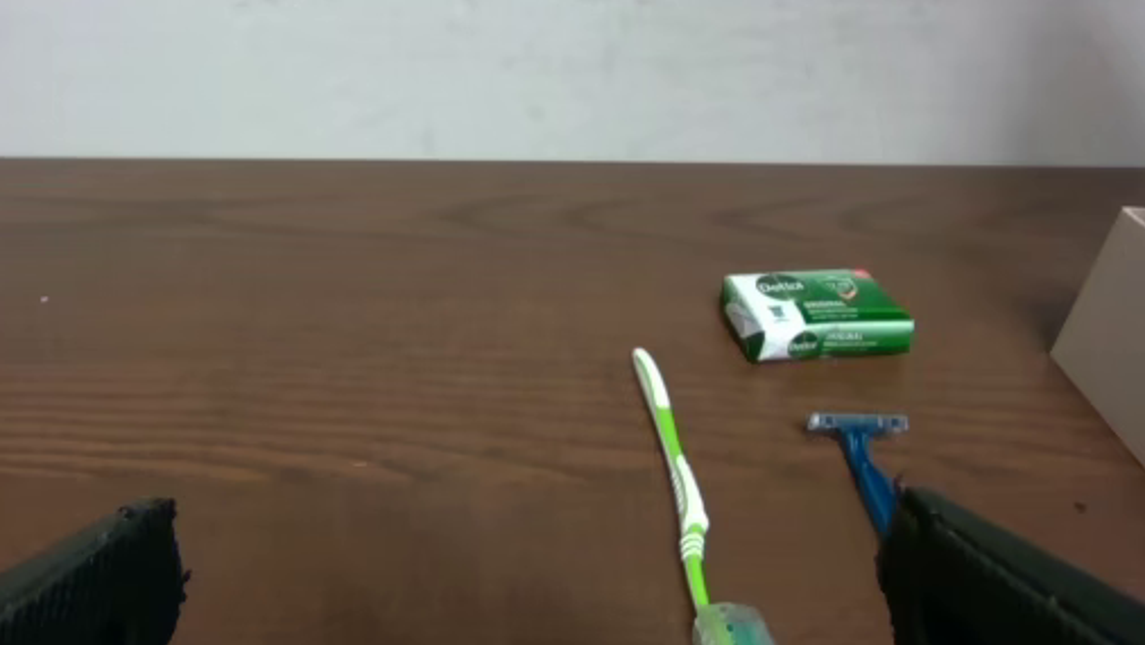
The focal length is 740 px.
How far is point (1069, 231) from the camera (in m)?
0.531
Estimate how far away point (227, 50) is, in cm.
56.2
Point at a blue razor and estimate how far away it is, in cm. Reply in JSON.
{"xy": [856, 428], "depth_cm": 33.9}
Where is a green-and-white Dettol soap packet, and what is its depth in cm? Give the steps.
Pixel: (820, 313)
Endpoints: (728, 319), (902, 309)
Span in pixels = √((902 − 728)² + (319 − 309)²) = 174 px
True span ≈ 9.2 cm
Distance from the camera = focal length × true span / span in pixels = 740 × 9.2 / 174 = 39.1 cm
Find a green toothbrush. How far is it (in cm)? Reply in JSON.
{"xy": [745, 634], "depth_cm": 24.9}
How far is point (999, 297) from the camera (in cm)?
45.2
